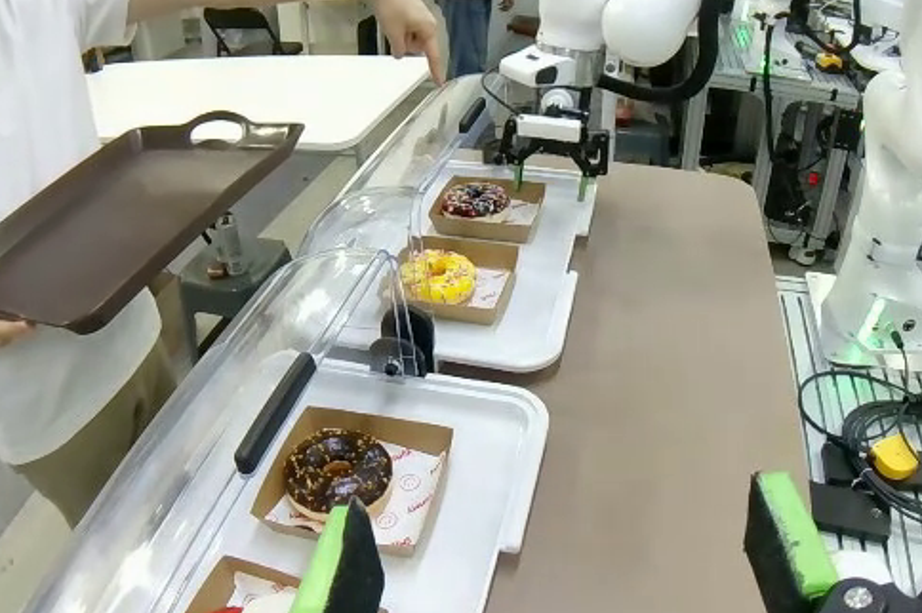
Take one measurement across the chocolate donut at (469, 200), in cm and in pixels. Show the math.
True size ≈ 9.3 cm
Edge pixels: (442, 200), (509, 200)
Size in the image = 509 − 442 = 67 px
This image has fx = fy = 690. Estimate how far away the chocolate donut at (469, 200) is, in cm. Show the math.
Distance = focal length × true size / size in the image = 690 × 9.3 / 67 = 95.8 cm
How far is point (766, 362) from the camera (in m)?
0.720
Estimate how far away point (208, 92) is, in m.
1.534
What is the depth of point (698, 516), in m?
0.559
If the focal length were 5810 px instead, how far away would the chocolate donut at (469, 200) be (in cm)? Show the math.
Distance = focal length × true size / size in the image = 5810 × 9.3 / 67 = 806.5 cm
